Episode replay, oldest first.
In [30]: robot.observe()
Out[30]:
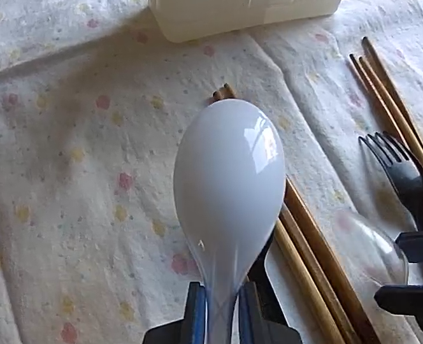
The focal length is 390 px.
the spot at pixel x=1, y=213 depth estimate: 178 millimetres
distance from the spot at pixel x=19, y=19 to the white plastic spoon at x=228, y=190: 219 millimetres
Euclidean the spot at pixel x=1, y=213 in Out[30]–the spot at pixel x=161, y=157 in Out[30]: 88 millimetres
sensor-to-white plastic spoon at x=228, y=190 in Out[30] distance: 118 millimetres
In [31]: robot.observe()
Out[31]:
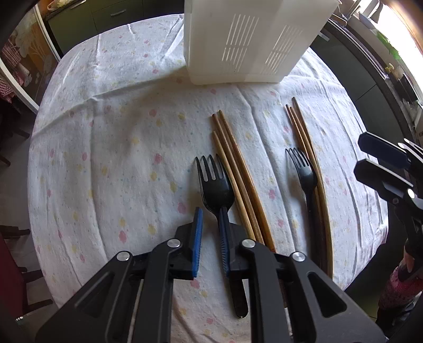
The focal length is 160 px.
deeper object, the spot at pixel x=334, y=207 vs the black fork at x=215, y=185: the spot at pixel x=334, y=207
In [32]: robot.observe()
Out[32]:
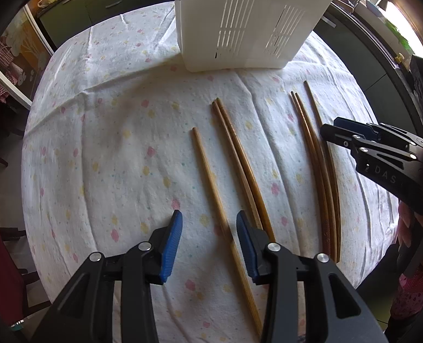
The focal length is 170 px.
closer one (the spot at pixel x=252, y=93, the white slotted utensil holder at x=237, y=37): the white slotted utensil holder at x=237, y=37
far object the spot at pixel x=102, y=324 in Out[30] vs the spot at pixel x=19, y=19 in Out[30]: the spot at pixel x=19, y=19 in Out[30]
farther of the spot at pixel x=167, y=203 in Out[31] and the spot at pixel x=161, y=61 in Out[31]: the spot at pixel x=161, y=61 in Out[31]
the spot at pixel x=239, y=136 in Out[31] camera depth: 158 millimetres
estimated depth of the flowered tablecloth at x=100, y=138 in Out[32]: 132 millimetres
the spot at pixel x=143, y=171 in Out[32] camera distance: 130 millimetres
